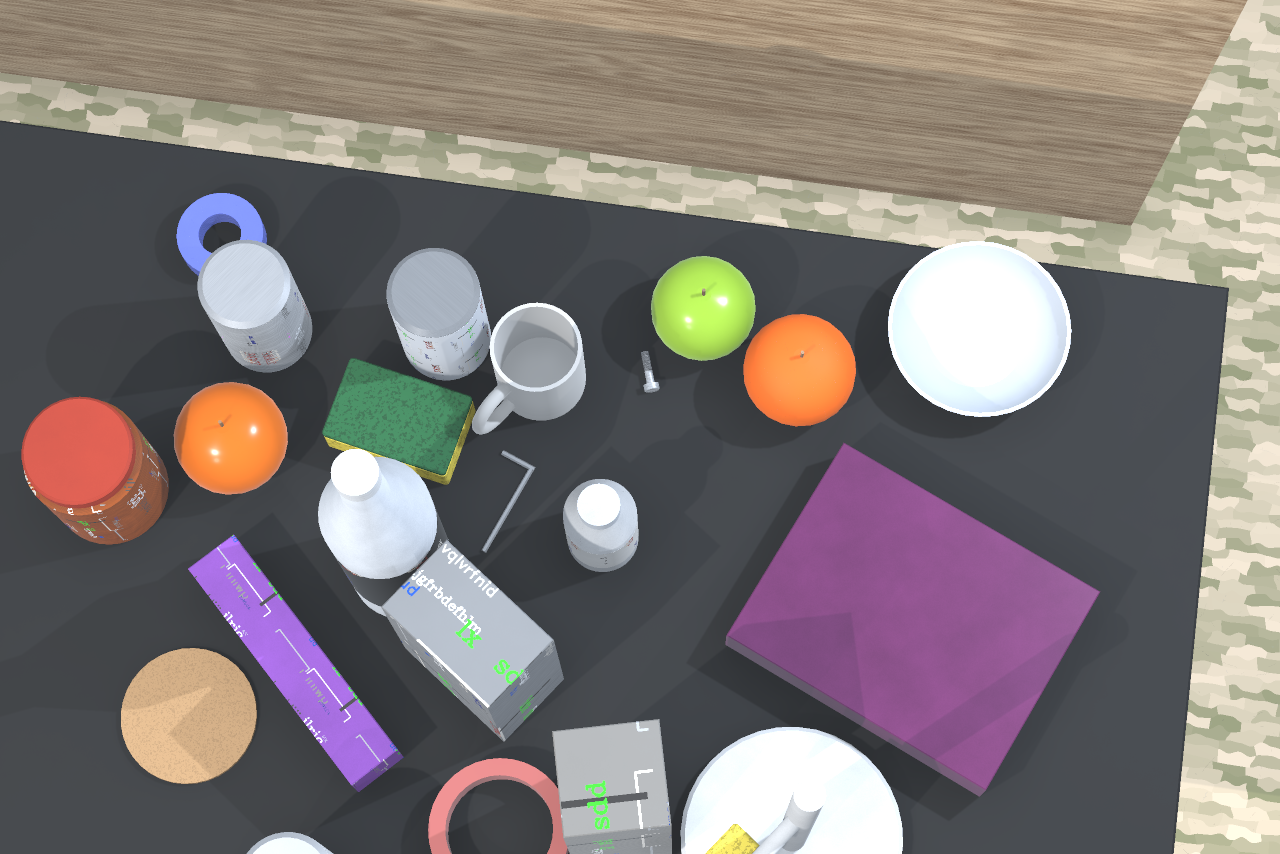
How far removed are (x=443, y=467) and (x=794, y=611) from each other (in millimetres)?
274

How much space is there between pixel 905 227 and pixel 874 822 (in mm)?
970

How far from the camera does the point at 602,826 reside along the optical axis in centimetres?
167.2

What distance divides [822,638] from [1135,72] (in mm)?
712

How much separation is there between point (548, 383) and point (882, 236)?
32.27 inches

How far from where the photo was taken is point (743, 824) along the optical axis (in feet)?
6.154

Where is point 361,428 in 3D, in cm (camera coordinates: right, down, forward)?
(-20.2, 0.1, 192.8)

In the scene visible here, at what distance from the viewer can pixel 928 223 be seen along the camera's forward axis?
8.891 ft

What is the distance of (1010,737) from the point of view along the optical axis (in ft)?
6.110

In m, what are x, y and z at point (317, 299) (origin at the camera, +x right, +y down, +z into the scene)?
(-0.242, -0.096, 1.991)

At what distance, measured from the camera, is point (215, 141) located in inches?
107.98

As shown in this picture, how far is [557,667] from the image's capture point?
185.4 cm

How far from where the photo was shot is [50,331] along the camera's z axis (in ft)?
6.522

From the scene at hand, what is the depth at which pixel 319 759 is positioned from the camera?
1905mm
